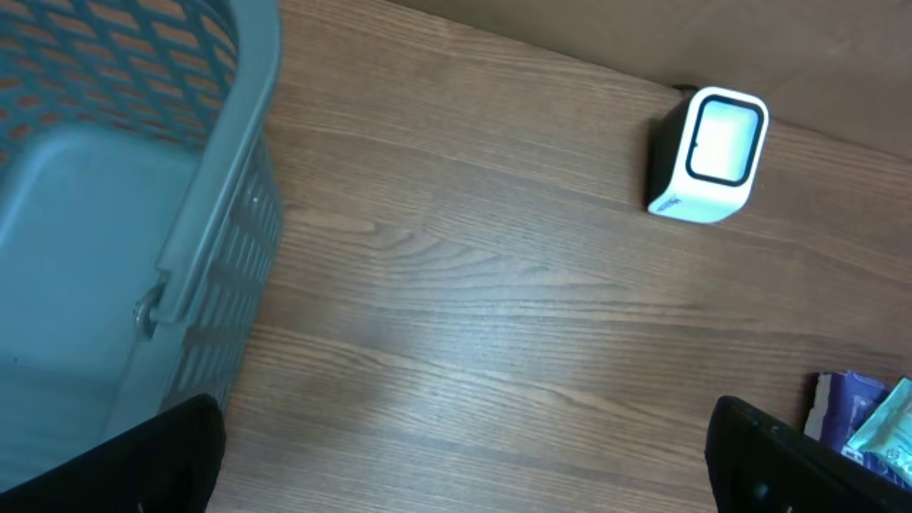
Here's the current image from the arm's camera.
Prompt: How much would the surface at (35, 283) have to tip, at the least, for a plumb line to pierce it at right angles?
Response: approximately 1°

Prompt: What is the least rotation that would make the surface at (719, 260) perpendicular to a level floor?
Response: approximately 90°

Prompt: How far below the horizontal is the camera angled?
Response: approximately 77°

